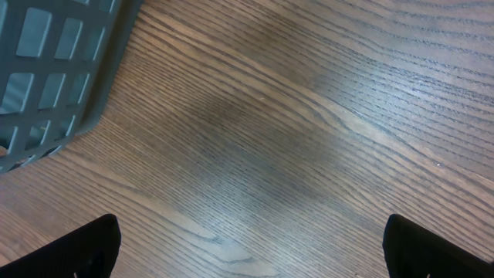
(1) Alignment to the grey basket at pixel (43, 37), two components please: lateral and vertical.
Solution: 113 mm left, 63 mm up
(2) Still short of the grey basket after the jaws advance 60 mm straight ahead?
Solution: Yes
